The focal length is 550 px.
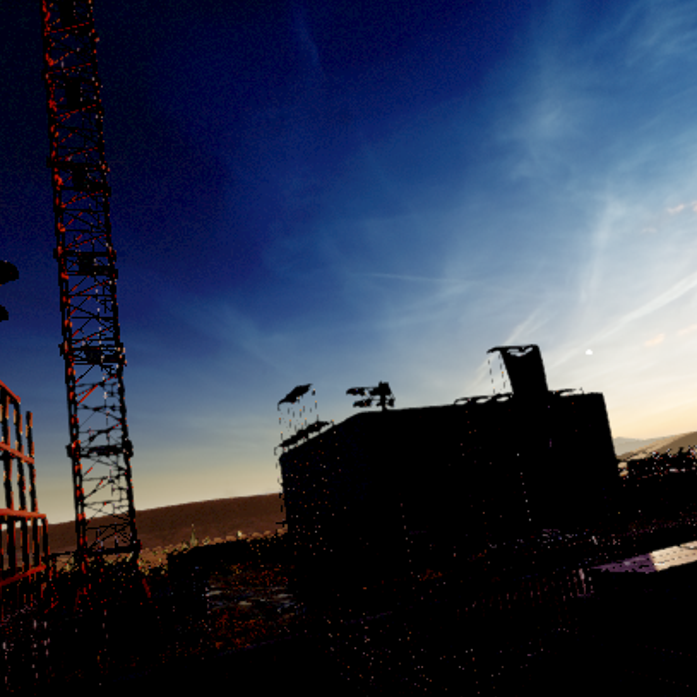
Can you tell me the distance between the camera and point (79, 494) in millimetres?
27245

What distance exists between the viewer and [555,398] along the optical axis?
1851 inches

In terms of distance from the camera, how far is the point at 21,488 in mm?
38410

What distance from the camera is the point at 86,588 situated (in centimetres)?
2678

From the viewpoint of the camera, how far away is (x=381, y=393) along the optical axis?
28.7 metres

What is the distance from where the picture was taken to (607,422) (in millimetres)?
48148

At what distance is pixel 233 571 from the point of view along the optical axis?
50.8m

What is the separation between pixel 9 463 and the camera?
35.2 m
